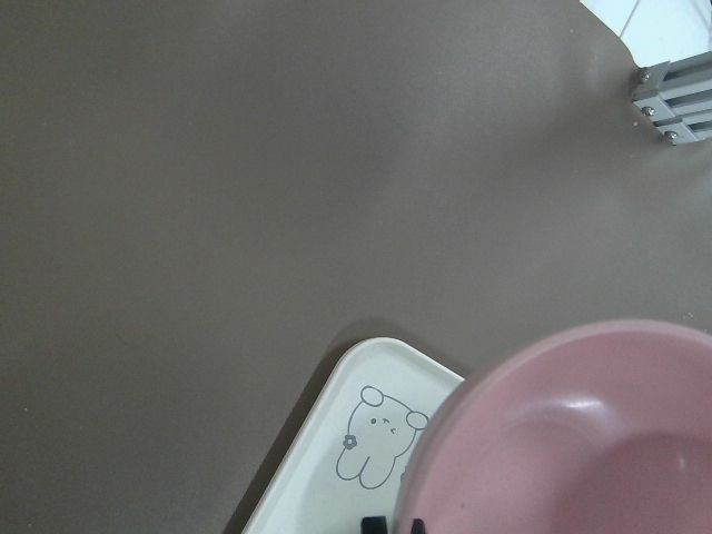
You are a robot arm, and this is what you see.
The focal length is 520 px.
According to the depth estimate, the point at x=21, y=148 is 10 inches from the camera.
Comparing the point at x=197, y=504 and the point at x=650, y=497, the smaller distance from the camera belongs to the point at x=650, y=497.
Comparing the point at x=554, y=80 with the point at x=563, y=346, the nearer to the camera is the point at x=563, y=346.
